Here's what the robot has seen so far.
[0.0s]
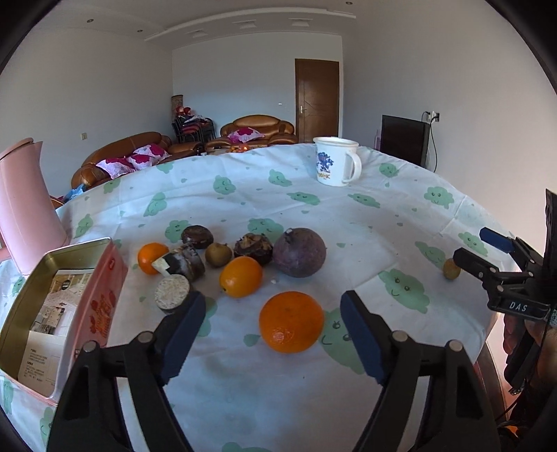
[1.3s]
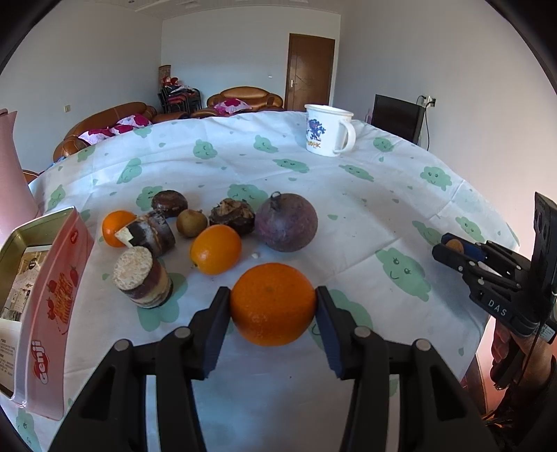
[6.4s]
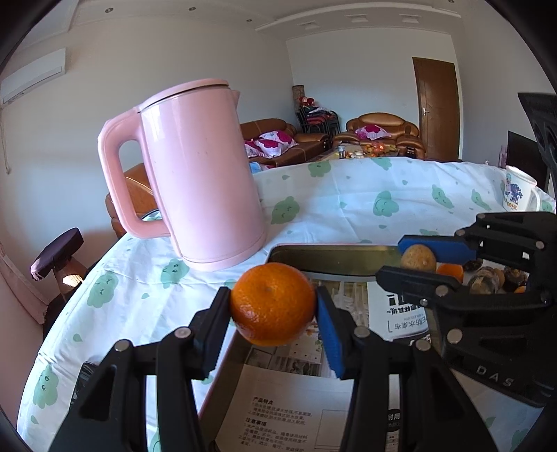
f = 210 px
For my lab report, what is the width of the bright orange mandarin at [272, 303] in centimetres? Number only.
4.4

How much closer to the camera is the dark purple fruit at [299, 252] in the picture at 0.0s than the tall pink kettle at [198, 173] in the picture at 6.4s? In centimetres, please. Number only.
3.0

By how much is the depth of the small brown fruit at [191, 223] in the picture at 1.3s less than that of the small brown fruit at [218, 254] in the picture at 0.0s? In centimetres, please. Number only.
3.8

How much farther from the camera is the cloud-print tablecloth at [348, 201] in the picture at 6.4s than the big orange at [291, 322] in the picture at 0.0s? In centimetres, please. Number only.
21.2

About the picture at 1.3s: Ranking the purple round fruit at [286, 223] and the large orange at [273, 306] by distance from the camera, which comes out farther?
purple round fruit

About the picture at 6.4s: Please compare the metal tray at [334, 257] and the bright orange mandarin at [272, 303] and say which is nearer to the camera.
bright orange mandarin

